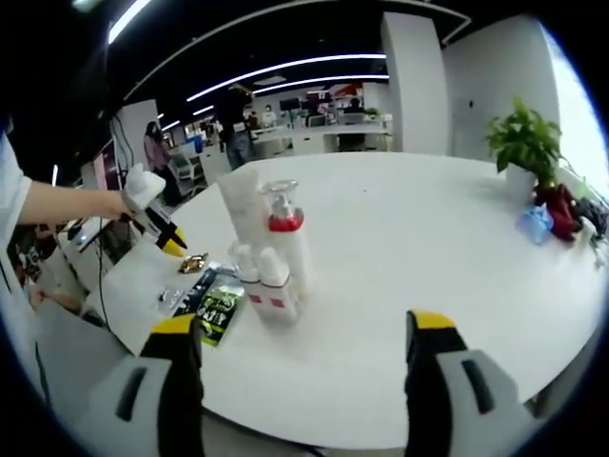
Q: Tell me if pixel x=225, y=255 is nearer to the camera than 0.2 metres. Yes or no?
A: no
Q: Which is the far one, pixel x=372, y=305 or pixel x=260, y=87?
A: pixel x=260, y=87
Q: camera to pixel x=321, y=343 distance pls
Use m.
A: 0.213
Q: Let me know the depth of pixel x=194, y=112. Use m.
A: 4.147
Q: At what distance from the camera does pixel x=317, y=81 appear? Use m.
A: 4.226
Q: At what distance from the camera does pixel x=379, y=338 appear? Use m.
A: 0.203
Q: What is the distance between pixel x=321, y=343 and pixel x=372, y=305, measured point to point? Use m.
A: 0.088
